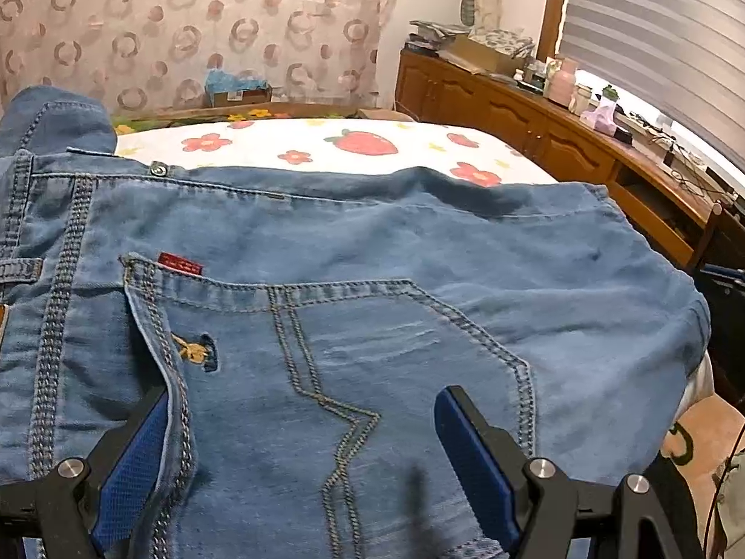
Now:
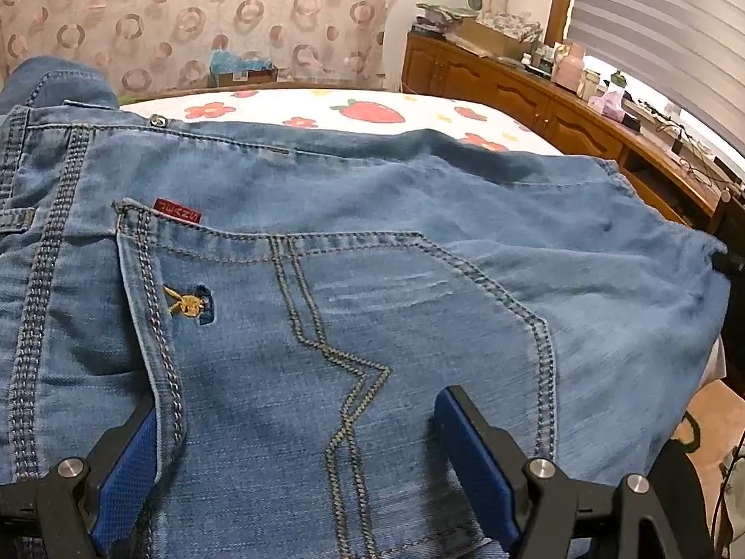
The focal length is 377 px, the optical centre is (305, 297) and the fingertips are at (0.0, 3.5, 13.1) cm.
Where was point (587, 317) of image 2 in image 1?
[569, 358]
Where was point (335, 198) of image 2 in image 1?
[330, 245]
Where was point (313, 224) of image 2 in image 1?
[309, 273]
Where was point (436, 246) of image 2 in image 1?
[425, 293]
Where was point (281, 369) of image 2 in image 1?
[281, 417]
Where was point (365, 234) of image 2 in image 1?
[358, 283]
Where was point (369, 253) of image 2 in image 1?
[361, 303]
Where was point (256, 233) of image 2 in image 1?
[255, 283]
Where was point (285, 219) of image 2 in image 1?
[283, 268]
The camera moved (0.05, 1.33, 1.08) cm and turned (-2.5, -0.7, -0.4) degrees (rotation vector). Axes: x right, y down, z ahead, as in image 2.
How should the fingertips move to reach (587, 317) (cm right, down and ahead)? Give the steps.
In image 1: (569, 358)
Lens distortion: too large to triangulate
Depth ≈ 13.6 cm
Right of the camera ≈ 12.8 cm
Down from the camera ≈ 0.9 cm
From the fingertips = (right, down, depth) - fingertips = (12.8, 0.9, 13.6) - (0.0, 3.5, 13.1) = (12.8, -2.6, 0.5) cm
Would closing now pinch that exact spot? no
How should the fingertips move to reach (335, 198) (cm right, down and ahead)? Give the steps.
In image 1: (330, 245)
Lens distortion: too large to triangulate
Depth ≈ 17.7 cm
Right of the camera ≈ 1.5 cm
Down from the camera ≈ -4.8 cm
From the fingertips = (right, down, depth) - fingertips = (1.5, -4.8, 17.7) - (0.0, 3.5, 13.1) = (1.5, -8.3, 4.6) cm
Would closing now pinch that exact spot? no
